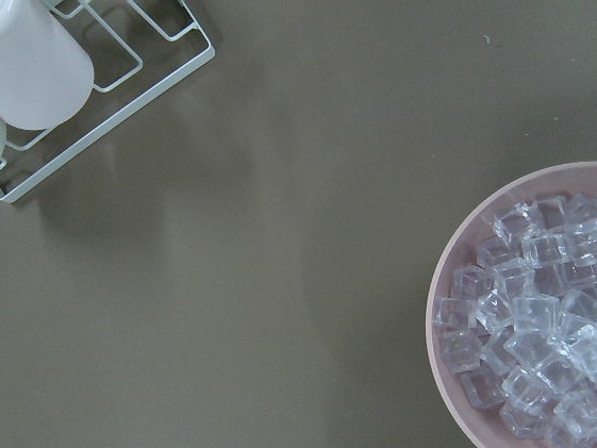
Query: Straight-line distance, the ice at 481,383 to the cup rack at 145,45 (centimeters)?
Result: approx 38.8 centimeters
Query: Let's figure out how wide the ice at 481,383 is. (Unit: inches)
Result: Roughly 1.0 inches.
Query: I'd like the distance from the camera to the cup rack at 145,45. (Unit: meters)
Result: Roughly 0.431 meters.
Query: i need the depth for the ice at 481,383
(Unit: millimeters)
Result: It's 346 millimeters away.
